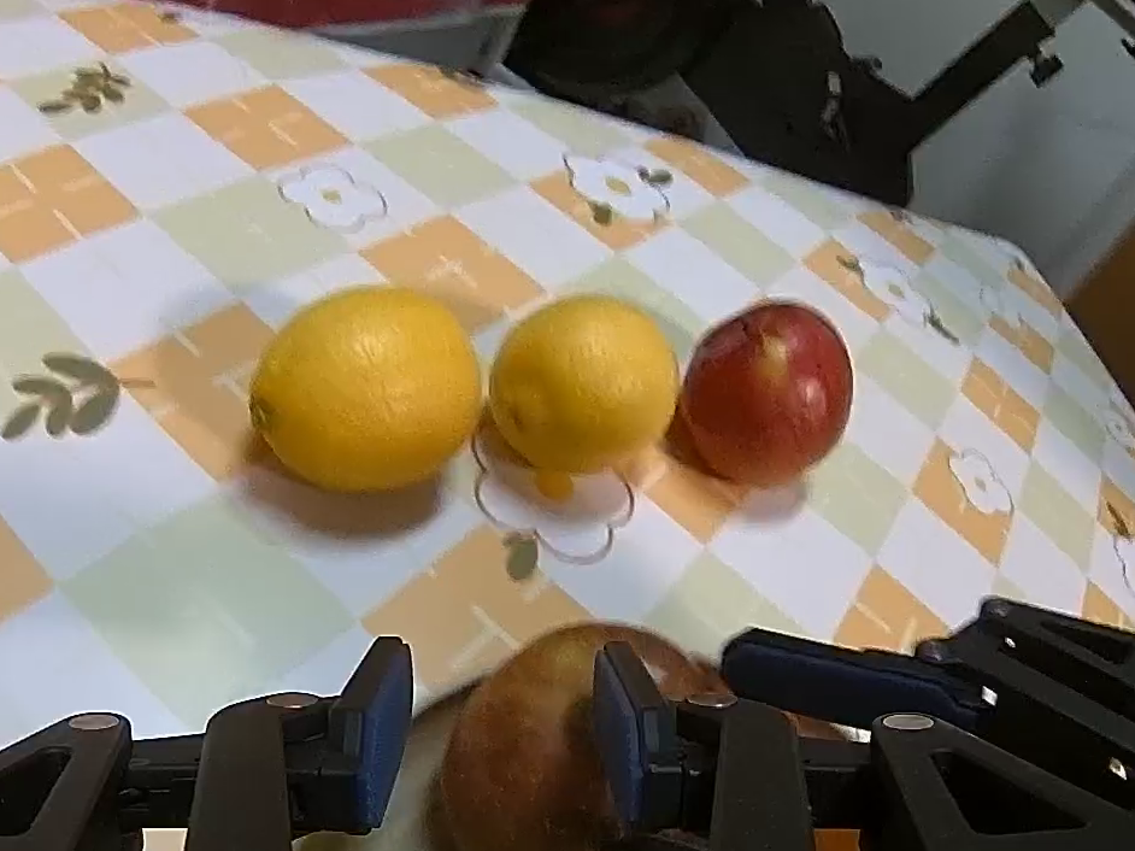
Query: Identify whichever of the dark red apple seen at column 766, row 387 and the lemon seen at column 365, row 392 lies farther from the camera.
Result: The dark red apple is the more distant one.
Query: Measured side to side, is the lemon seen at column 365, row 392 larger than 1 inch? True or false?
Result: true
Query: Give the depth of the exercise bike relative to the camera. [inches]
Result: 49.7 inches.
